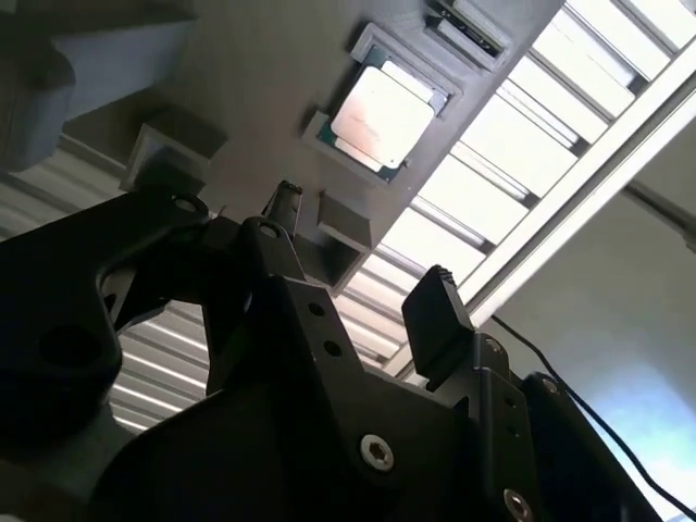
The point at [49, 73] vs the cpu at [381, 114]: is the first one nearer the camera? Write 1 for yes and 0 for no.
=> 1
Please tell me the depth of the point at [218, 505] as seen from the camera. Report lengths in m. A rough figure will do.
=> Along the camera's viewing axis, the point at [218, 505] is 0.06 m out.
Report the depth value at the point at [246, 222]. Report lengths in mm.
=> Relative to the camera, the point at [246, 222] sits at a depth of 111 mm.
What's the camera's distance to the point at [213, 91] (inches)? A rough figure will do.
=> The distance from the camera to the point at [213, 91] is 9 in.
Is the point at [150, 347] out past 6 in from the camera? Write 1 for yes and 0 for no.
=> 1
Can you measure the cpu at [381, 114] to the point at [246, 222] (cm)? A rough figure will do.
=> Measured in 3D, the distance from the cpu at [381, 114] to the point at [246, 222] is 13 cm.
